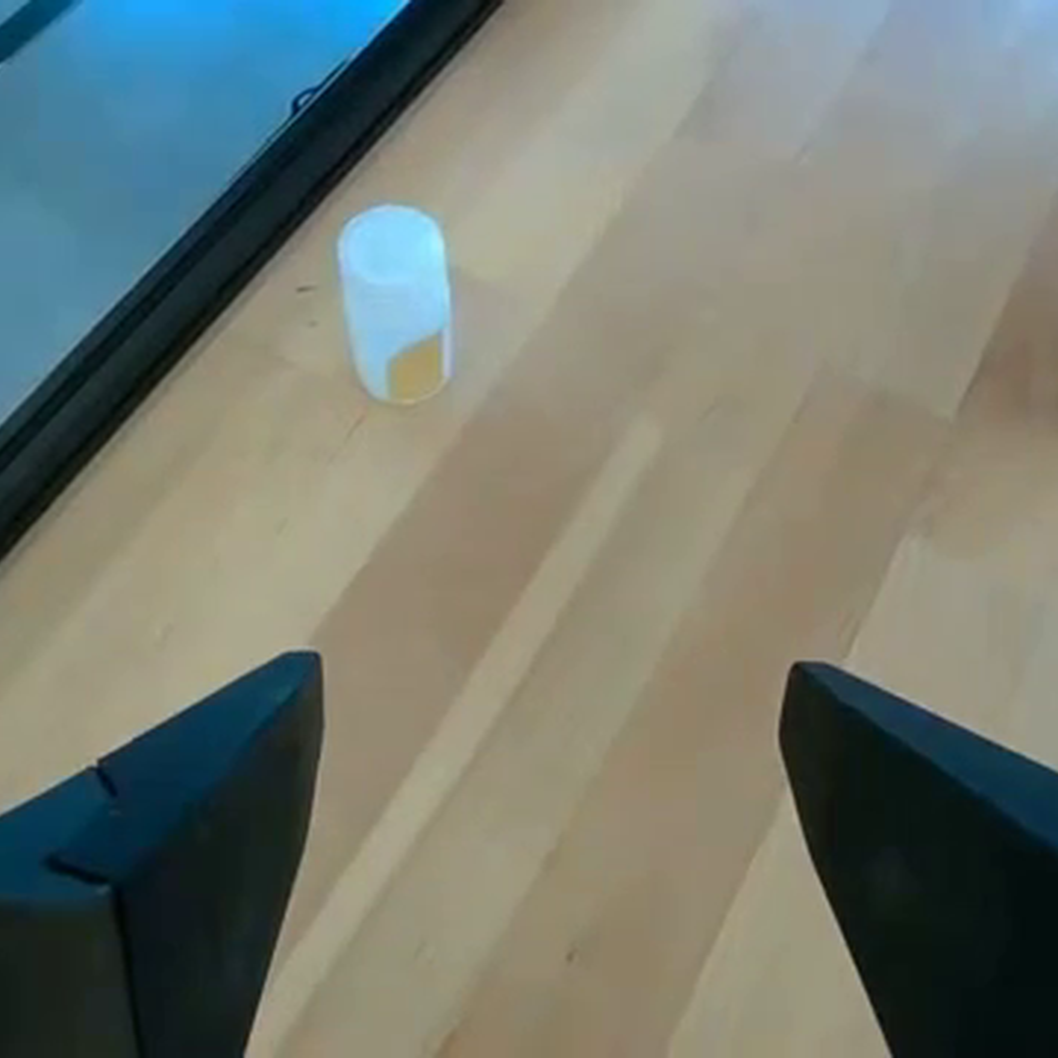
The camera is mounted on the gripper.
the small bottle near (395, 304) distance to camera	28 cm
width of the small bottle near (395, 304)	3 cm
